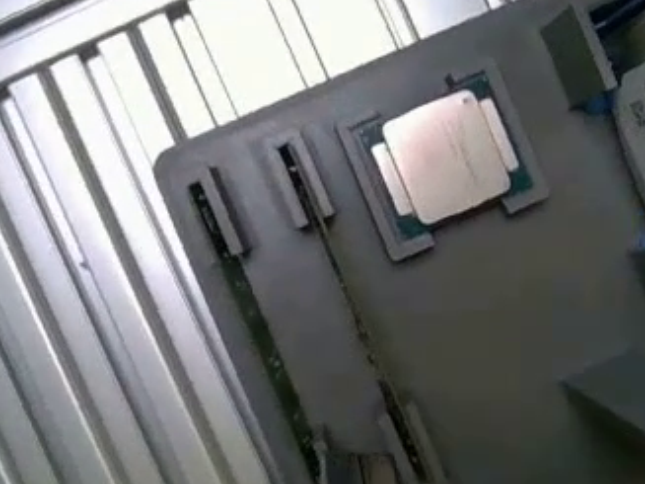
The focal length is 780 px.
- camera-to-holder located at (517, 346) distance: 30.7 centimeters
- depth to the ram located at (358, 322): 30.6 centimeters
- the processor located at (448, 159) depth value: 29.3 centimeters
- distance camera to the point at (626, 72): 27.6 centimeters
- the point at (409, 236) distance from viewpoint: 29.7 centimeters
- the point at (622, 62) camera range: 27.6 centimeters
- the point at (580, 431) distance from lens: 30.8 centimeters
